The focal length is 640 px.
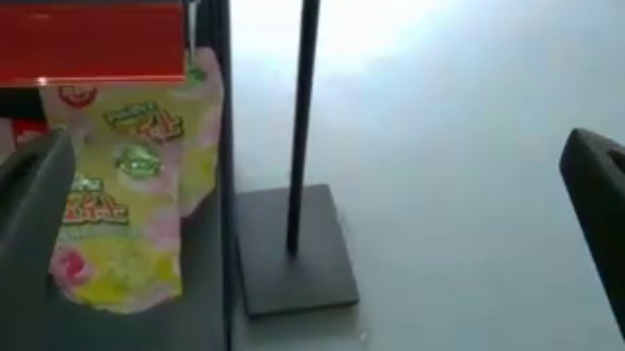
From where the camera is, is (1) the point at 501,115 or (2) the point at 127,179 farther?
(1) the point at 501,115

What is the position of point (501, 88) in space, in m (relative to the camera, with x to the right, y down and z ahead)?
(0.458, -0.212, 1.592)

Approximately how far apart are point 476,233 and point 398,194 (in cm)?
17.6

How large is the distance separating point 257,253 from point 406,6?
860 mm

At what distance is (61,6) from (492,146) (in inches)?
51.12

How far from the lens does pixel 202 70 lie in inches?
24.70

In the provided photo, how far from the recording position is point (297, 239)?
1248 mm

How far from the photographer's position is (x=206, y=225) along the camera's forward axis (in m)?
0.718

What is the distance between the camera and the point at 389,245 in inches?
51.60

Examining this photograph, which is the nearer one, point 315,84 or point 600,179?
point 600,179

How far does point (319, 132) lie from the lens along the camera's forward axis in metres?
1.457

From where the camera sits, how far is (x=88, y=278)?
613 mm

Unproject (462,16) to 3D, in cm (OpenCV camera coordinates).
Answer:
(39.7, -42.3, 173.0)

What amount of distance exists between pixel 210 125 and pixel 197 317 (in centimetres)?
19.9

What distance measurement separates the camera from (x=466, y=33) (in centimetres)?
169.2

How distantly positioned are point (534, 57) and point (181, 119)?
1264mm

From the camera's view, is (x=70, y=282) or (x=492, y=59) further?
(x=492, y=59)

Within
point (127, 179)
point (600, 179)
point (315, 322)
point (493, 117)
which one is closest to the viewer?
point (600, 179)

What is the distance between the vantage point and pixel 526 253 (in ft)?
4.360

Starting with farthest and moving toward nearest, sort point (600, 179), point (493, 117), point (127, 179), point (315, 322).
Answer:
1. point (493, 117)
2. point (315, 322)
3. point (127, 179)
4. point (600, 179)

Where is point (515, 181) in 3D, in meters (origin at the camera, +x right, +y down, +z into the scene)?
(0.441, 0.014, 1.433)

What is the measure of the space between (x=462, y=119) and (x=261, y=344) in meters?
0.721

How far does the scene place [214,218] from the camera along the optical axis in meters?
0.726
